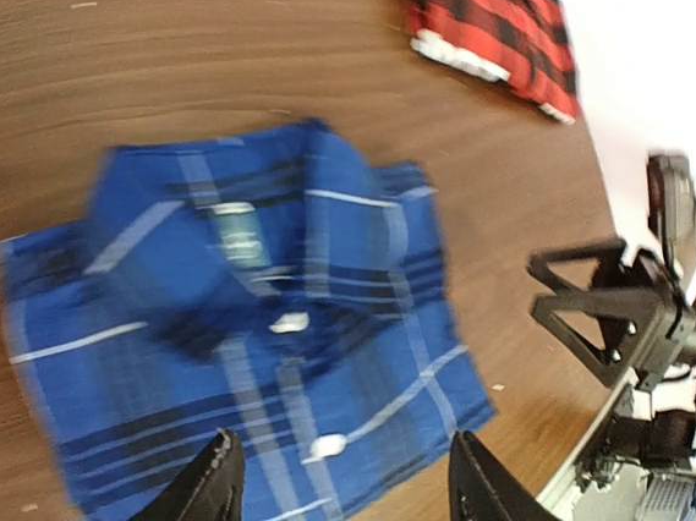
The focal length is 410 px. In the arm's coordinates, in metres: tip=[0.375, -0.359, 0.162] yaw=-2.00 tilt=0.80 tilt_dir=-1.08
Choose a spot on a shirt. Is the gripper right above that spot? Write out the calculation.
Shirt: pixel (246, 285)
Spot straight below the gripper: (225, 383)
Offset right in the image ~ 0.008 m
Offset up in the image ~ 0.049 m
Image right, in the arm's axes = (cos(yaw), sin(yaw)) = (cos(-2.00), sin(-2.00)) = (-0.416, -0.909)
Image up, in the arm's axes = (-sin(yaw), cos(yaw)) = (0.909, -0.416)
Move = offset right * image right + offset up * image up = 0.008 * (-0.416, -0.909) + 0.049 * (0.909, -0.416) = (0.041, -0.028) m
Goal = tip + move = (0.375, -0.359) + (0.041, -0.028) = (0.416, -0.387) m
Distance to move = sqrt(0.041**2 + (-0.028)**2) = 0.050 m
Lined up (within 0.02 m)? 0.050 >= 0.02, so no
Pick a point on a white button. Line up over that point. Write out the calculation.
White button: pixel (291, 322)
Spot straight below the gripper: (225, 383)
Offset right in the image ~ 0.034 m
Offset up in the image ~ 0.031 m
Image right, in the arm's axes = (cos(yaw), sin(yaw)) = (cos(-2.00), sin(-2.00)) = (-0.416, -0.909)
Image up, in the arm's axes = (-sin(yaw), cos(yaw)) = (0.909, -0.416)
Move = offset right * image right + offset up * image up = 0.034 * (-0.416, -0.909) + 0.031 * (0.909, -0.416) = (0.014, -0.044) m
Goal = tip + move = (0.375, -0.359) + (0.014, -0.044) = (0.389, -0.403) m
Distance to move = sqrt(0.014**2 + (-0.044)**2) = 0.046 m
Already lined up (within 0.02 m)? 0.046 >= 0.02, so no
